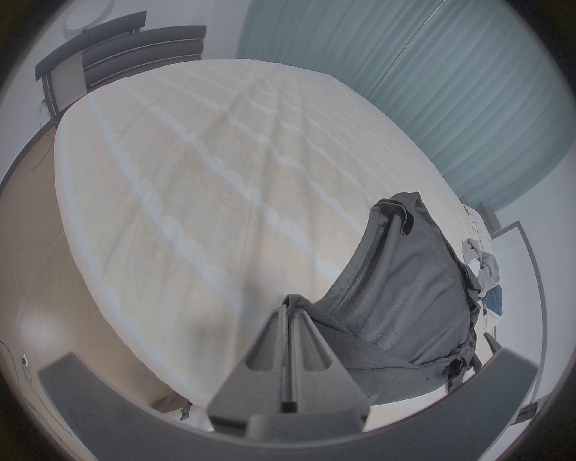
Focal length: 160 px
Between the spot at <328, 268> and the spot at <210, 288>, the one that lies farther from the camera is the spot at <328, 268>.
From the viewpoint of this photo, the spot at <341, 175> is 21.7 cm away.
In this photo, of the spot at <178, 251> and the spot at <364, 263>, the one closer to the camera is the spot at <178, 251>.
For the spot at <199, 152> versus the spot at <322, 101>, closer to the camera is the spot at <199, 152>.
